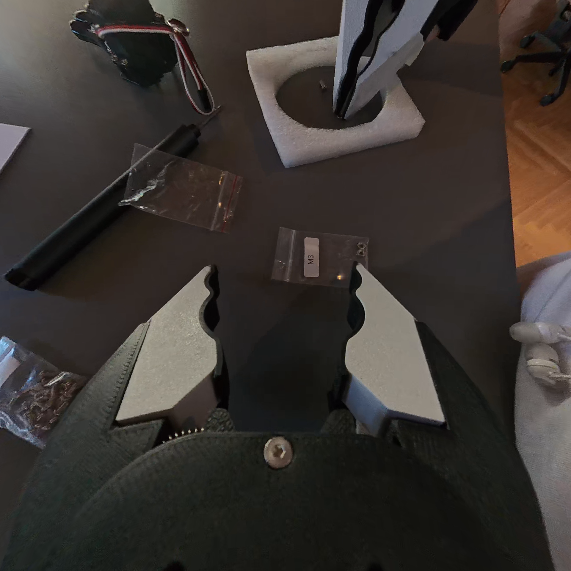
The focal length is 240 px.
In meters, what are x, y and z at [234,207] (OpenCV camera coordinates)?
(-0.038, -0.058, 0.177)

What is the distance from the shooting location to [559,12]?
1.742 metres

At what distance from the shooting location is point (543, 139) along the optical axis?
1599 millimetres

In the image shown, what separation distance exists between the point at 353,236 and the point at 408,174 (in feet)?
0.240

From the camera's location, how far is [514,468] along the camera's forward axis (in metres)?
0.051

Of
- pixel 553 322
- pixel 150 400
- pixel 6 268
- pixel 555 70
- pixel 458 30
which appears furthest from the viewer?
pixel 555 70

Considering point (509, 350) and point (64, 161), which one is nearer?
point (509, 350)

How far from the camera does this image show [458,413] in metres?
0.060

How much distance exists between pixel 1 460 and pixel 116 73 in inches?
11.80

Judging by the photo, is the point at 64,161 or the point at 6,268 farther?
the point at 64,161

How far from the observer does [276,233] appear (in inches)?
6.76

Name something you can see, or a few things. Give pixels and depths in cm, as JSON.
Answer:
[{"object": "black screwdriver", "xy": [92, 207], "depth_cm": 15.9}, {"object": "labelled bag", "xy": [320, 258], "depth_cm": 16.6}]

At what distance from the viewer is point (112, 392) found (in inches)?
2.60

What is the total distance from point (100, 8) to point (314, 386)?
11.42 inches

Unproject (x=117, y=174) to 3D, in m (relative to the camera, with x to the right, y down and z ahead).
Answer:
(-0.129, -0.086, 0.185)

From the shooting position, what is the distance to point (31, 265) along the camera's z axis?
14.6cm

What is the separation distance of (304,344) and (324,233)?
79 mm

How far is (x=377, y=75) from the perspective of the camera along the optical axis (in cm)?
17.6
